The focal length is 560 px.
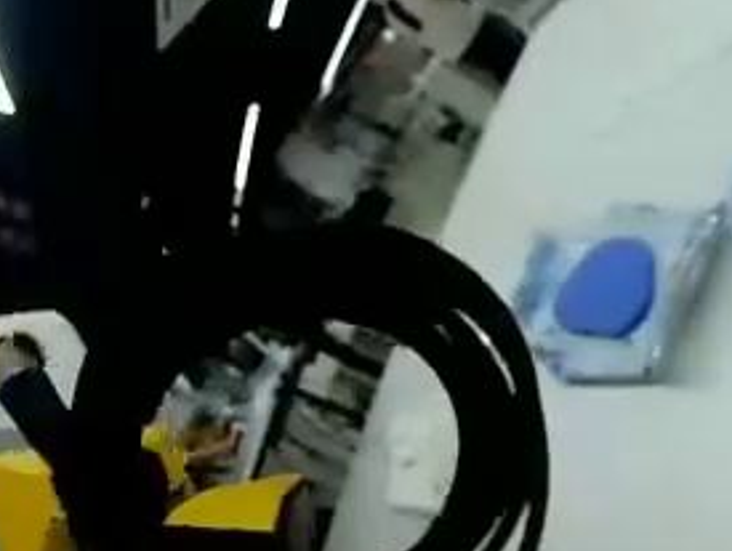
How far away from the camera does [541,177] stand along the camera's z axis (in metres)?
0.618

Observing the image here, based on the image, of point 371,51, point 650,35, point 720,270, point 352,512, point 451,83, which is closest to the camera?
point 720,270

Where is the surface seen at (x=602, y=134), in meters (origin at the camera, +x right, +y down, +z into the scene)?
(0.230, -0.140, 0.505)

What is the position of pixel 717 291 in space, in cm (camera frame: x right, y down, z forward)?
(18.4, 1.2, 25.7)

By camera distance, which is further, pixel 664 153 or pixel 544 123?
pixel 544 123

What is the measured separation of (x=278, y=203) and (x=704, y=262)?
548.4 cm

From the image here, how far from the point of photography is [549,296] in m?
0.425

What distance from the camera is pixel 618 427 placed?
0.290m

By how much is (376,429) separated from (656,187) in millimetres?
529

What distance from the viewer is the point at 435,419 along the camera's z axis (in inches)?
18.38

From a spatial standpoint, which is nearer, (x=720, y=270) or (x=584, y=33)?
(x=720, y=270)

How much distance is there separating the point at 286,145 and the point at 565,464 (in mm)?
5424

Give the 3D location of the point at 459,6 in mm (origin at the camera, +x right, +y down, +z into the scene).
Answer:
(484, -1605, 3074)

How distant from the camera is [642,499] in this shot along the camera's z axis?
9.58 inches

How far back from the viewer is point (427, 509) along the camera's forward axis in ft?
1.410

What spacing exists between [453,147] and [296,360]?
4.236 m

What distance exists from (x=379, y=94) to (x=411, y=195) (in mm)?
1003

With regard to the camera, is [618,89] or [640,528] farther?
[618,89]

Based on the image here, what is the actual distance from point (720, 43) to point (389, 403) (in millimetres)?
599

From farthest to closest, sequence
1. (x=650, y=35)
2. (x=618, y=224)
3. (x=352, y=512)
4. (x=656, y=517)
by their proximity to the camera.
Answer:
(x=352, y=512), (x=650, y=35), (x=618, y=224), (x=656, y=517)

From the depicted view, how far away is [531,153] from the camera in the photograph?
2.329 feet

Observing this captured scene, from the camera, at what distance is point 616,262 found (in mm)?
351

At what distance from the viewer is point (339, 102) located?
525.1 cm
